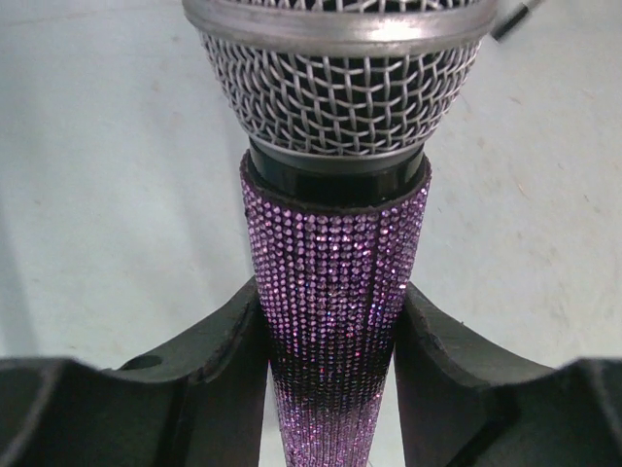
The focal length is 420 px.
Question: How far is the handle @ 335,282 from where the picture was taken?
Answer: 8.6cm.

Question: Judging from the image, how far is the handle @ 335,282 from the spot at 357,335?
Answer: 2.0cm.

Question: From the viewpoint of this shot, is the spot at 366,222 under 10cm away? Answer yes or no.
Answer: Yes.

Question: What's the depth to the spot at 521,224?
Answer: 25.0cm.

